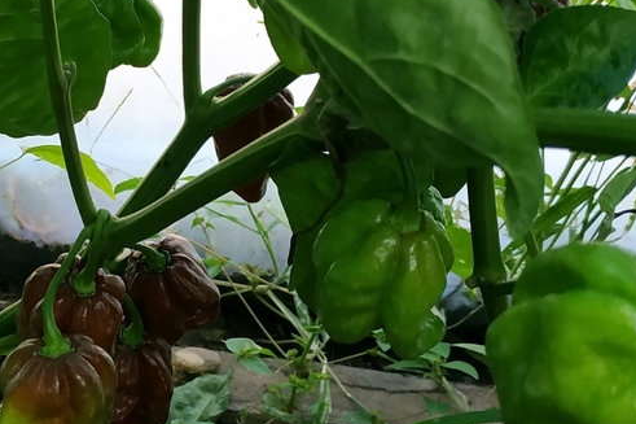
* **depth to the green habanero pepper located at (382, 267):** 33.5 centimetres.
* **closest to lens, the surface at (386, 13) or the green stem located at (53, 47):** The surface at (386, 13).
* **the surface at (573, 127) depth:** 27.9 centimetres.
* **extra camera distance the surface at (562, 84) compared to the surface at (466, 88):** 8.2 centimetres.
